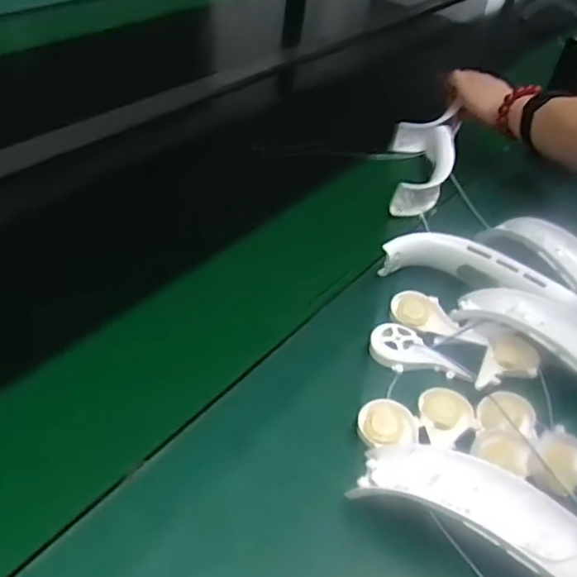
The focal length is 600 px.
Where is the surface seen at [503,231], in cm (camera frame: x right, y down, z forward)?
(23.3, -6.1, 65.3)

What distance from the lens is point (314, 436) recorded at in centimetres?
46.9

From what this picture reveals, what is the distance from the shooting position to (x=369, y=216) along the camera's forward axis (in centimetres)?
75.6

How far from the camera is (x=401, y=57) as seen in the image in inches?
60.92

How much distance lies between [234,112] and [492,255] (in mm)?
1353

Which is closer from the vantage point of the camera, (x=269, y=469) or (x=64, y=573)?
(x=64, y=573)

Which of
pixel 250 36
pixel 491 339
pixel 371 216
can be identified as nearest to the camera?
pixel 491 339

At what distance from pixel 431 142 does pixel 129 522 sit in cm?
65.1

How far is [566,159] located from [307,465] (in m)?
0.516

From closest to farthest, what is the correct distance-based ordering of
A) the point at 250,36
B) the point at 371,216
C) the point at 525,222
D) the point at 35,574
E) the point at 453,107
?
the point at 35,574 → the point at 525,222 → the point at 371,216 → the point at 453,107 → the point at 250,36

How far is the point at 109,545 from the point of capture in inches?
15.11

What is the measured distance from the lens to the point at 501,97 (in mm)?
786

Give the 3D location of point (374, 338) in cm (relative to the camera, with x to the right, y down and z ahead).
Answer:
(7.8, 4.5, 54.2)

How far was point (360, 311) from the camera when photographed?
585 mm

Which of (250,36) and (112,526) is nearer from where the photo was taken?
(112,526)

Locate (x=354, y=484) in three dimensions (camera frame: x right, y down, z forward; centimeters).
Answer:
(4.7, 14.1, 43.4)

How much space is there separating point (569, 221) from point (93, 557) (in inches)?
29.23

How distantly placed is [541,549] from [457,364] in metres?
0.168

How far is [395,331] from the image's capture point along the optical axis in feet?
1.795

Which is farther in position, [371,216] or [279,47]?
[279,47]

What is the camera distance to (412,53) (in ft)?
5.034

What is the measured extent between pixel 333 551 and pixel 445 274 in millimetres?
325

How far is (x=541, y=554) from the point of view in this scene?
40.2 cm
